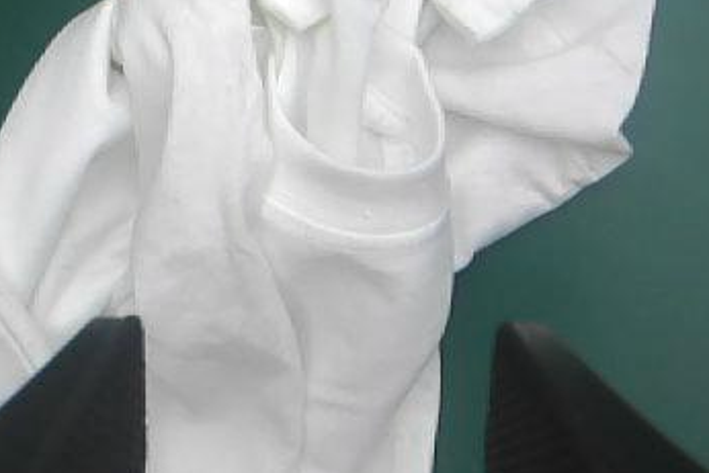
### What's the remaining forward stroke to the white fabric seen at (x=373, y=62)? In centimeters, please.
about 18.2cm

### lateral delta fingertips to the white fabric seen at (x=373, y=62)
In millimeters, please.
right by 18mm

